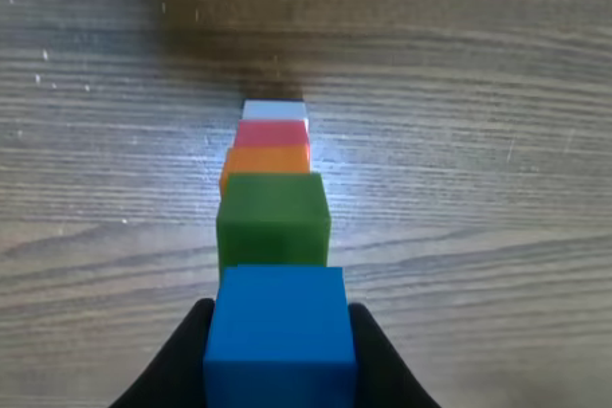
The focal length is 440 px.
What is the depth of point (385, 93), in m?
0.190
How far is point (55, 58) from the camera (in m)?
0.183
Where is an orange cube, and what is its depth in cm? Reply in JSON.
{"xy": [278, 159], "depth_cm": 13.3}
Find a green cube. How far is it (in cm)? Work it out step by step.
Location: (273, 227)
Edges: (216, 225), (329, 216)
Size in pixels = sqrt((329 - 216)^2 + (225 - 216)^2) = 113 px
True size ≈ 2.6 cm
Distance from the camera = focal length * true size / size in pixels = 440 * 2.6 / 113 = 10.1 cm
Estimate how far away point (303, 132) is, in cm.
15.3
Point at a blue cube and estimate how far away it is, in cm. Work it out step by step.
Location: (278, 359)
Edges: (207, 346), (353, 346)
Size in pixels = 353 - 207 = 146 px
True size ≈ 2.5 cm
Distance from the camera = focal length * true size / size in pixels = 440 * 2.5 / 146 = 7.5 cm
